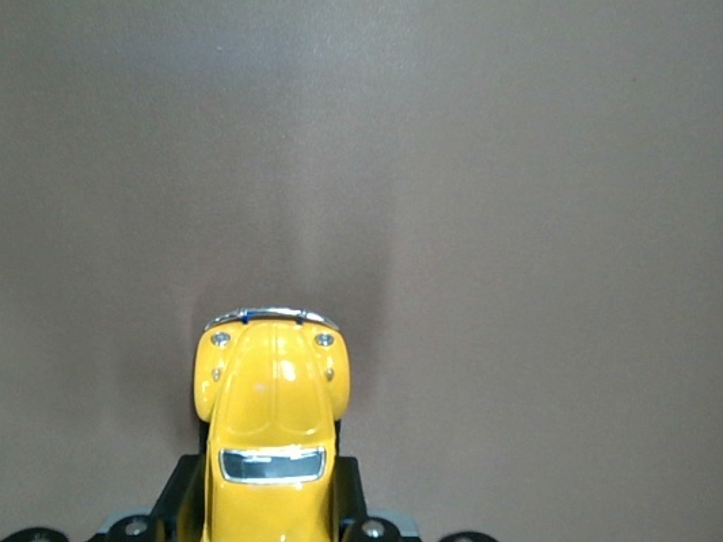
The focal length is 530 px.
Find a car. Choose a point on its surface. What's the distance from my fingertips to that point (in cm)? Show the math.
Where the fingertips would meet: at (271, 487), depth ≈ 16.4 cm
Car: at (270, 365), depth ≈ 14.8 cm
Forward = object depth − fingertip depth = 14.8 − 16.4 = -1.6 cm
Right of the fingertips ≈ 0.1 cm
Down from the fingertips ≈ -4.0 cm
Total distance = √(forward² + right² + down²) = √((-1.6)² + 0.1² + (-4.0)²) = 4.3 cm
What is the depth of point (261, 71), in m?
0.16
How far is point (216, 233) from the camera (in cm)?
16.5
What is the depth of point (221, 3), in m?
0.16
